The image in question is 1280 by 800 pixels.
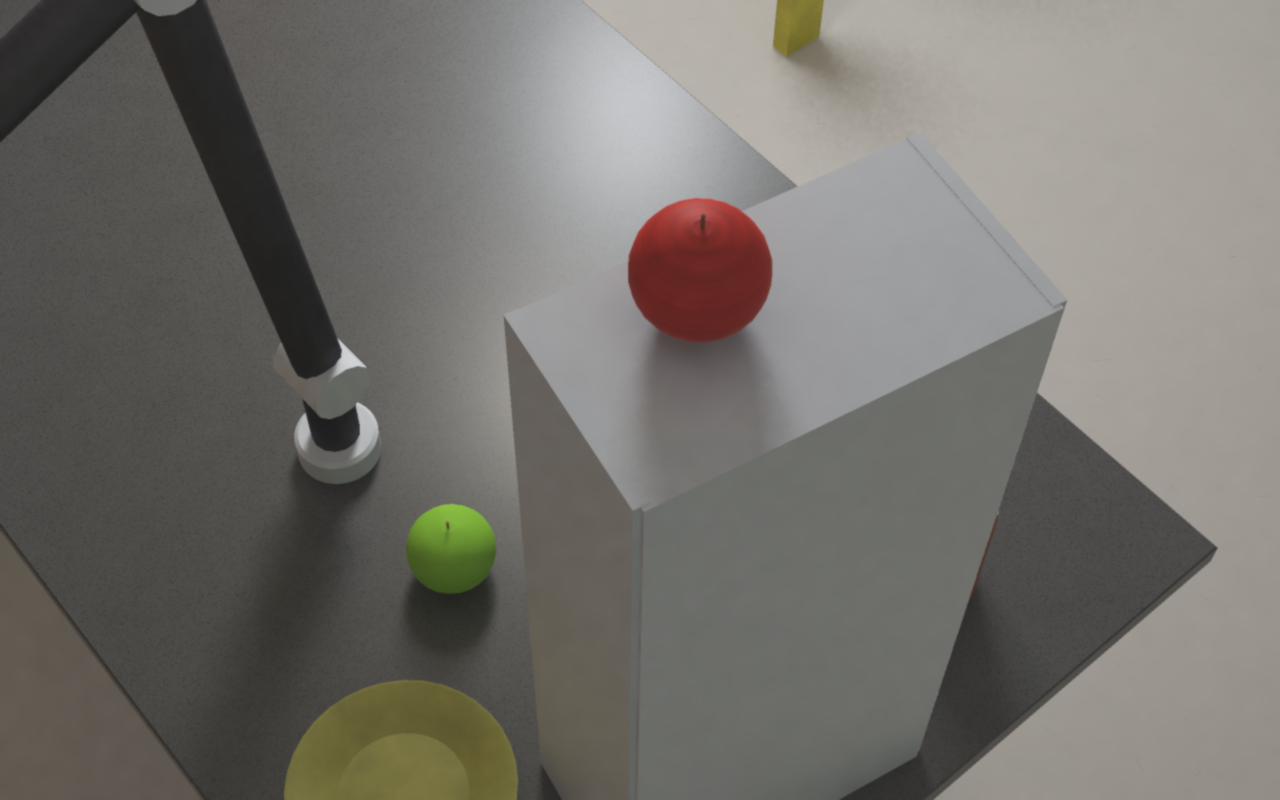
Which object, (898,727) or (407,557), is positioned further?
(407,557)

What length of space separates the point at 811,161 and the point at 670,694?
6.882ft

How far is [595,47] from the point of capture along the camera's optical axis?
7.008 ft

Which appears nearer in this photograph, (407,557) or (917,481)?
(917,481)

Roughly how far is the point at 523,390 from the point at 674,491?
0.480 ft

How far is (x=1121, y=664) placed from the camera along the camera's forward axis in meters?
2.686

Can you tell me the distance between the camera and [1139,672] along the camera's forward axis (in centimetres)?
267.9

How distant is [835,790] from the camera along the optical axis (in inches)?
62.86

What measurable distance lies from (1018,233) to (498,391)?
4.995 feet

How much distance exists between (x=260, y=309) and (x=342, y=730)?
49.3 centimetres

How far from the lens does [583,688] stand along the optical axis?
133.9cm

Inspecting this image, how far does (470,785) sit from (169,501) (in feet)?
1.382

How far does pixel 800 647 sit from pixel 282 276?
0.548 m

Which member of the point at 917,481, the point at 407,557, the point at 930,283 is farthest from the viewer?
the point at 407,557

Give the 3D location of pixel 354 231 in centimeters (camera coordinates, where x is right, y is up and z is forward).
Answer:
(-30.4, 18.0, 197.8)

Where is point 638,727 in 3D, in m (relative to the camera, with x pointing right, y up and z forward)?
(-0.001, -0.222, 1.256)

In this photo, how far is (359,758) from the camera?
1.635 meters

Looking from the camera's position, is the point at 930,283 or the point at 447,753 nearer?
the point at 930,283

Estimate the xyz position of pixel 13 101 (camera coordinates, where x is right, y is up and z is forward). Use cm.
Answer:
(-41.6, 19.8, 123.3)

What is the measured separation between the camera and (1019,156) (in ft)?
10.624

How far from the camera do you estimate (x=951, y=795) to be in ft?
8.433

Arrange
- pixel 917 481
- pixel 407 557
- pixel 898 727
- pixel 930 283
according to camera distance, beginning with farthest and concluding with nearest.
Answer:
pixel 407 557, pixel 898 727, pixel 917 481, pixel 930 283

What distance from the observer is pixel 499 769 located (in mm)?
1618
